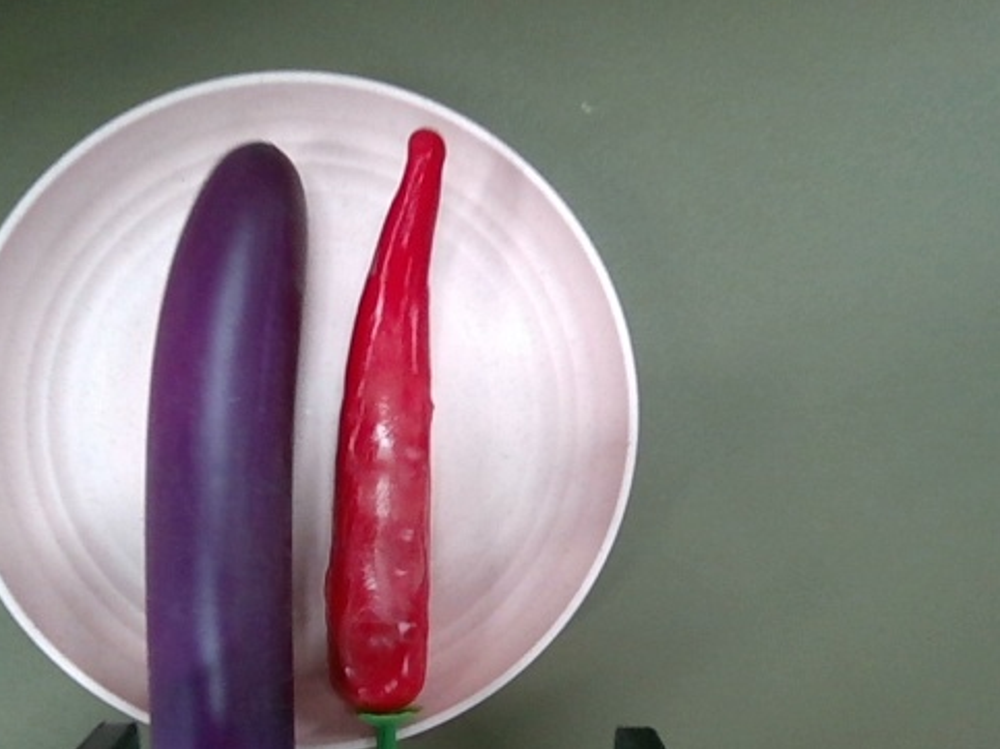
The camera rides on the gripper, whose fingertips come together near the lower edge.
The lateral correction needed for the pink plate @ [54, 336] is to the left.
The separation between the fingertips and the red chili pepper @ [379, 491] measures 0.079 m.
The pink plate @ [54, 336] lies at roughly 0.234 m from the camera.
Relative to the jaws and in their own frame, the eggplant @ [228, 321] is 0.040 m left, 0.088 m up and 0.042 m forward.
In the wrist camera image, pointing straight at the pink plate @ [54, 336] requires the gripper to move up.
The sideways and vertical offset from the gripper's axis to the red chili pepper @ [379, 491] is 0.004 m left and 0.042 m up.
